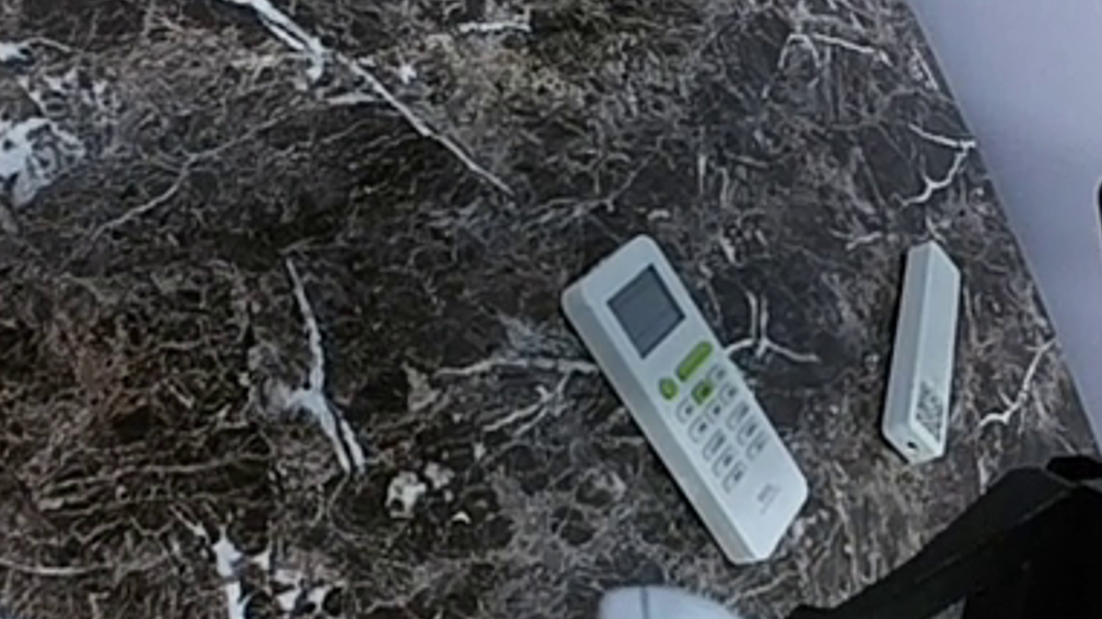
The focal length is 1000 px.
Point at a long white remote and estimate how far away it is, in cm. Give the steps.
Pixel: (631, 313)
Opposite edges: (601, 263), (778, 538)
Apparent span = sqrt((778 - 601)**2 + (538 - 263)**2) = 327 px
True span ~ 13.7 cm
Distance = focal length * true span / apparent span = 1000 * 13.7 / 327 = 41.9 cm
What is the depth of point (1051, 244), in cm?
84.2
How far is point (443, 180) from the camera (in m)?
0.363
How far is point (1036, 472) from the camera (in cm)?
20.8
